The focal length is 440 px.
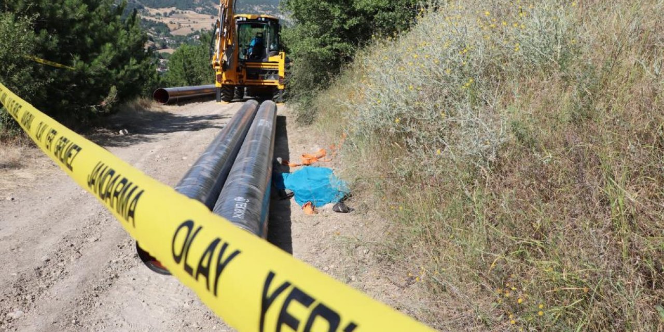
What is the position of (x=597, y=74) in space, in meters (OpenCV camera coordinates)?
(2.39, -0.82, 3.94)

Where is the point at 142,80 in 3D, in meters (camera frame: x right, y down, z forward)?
(-5.69, -2.58, 13.12)

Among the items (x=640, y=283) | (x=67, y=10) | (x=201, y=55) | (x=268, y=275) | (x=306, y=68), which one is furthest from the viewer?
(x=201, y=55)

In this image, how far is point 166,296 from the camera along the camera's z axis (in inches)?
142

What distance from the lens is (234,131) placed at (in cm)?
789

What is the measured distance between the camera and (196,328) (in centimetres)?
326

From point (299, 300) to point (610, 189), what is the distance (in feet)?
8.41

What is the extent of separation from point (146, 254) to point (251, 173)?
68.1 inches

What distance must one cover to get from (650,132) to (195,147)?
7645 mm

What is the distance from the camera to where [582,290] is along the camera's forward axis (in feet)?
8.19

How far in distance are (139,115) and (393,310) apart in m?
13.6

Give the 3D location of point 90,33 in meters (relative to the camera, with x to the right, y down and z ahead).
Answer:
(-5.58, -3.05, 10.09)

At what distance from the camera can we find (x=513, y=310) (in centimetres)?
273

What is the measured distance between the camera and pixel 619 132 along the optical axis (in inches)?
126

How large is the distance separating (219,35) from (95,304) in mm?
11742

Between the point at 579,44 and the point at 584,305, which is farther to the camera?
the point at 579,44

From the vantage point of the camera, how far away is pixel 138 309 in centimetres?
343

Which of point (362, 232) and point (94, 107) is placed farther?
point (94, 107)

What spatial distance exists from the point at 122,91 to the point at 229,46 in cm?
403

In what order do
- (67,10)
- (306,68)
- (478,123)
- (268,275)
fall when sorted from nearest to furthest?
(268,275), (478,123), (67,10), (306,68)

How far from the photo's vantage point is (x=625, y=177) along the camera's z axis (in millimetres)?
2832

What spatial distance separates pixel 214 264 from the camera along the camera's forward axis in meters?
1.20

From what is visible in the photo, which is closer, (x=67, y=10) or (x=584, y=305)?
(x=584, y=305)
